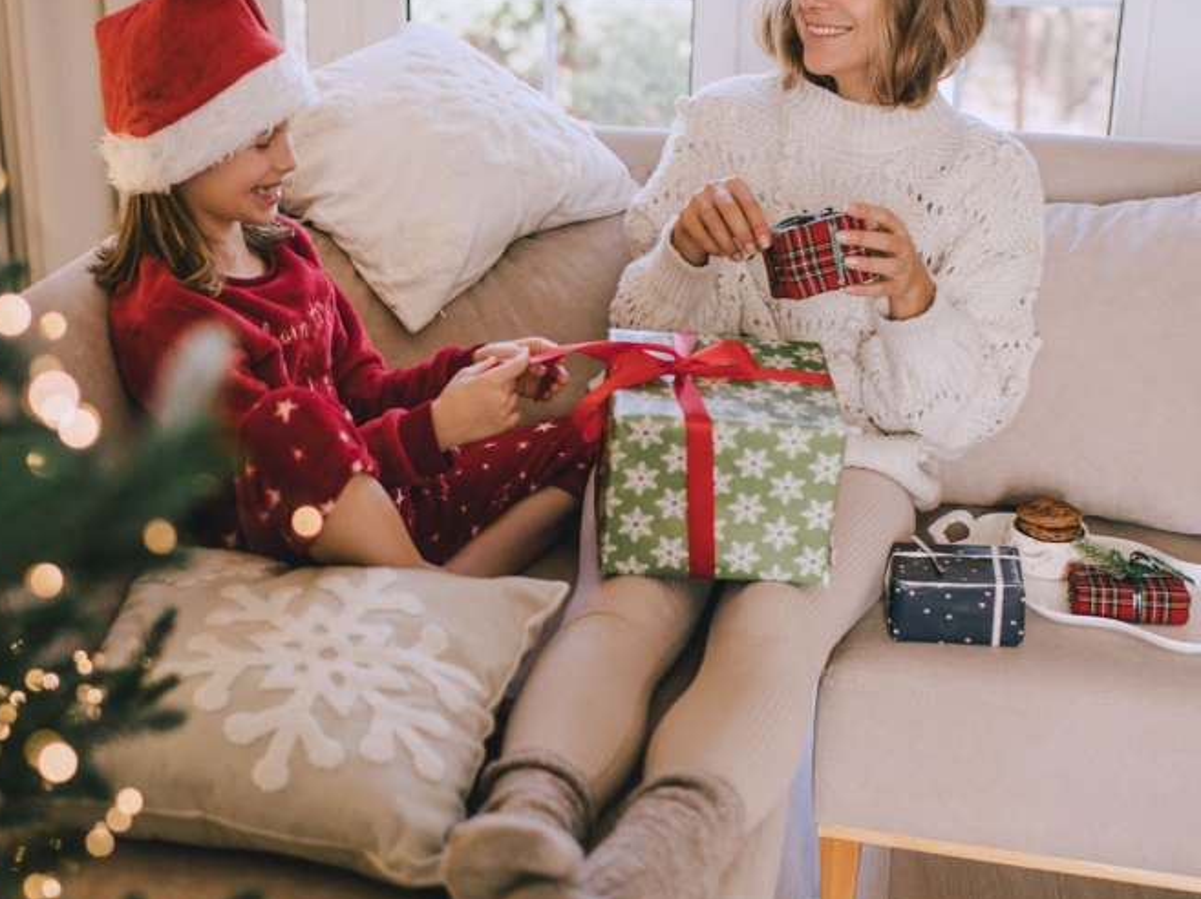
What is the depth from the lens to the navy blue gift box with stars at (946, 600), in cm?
169.3
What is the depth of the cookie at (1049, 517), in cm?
185.9
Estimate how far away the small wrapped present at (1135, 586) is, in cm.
175.1
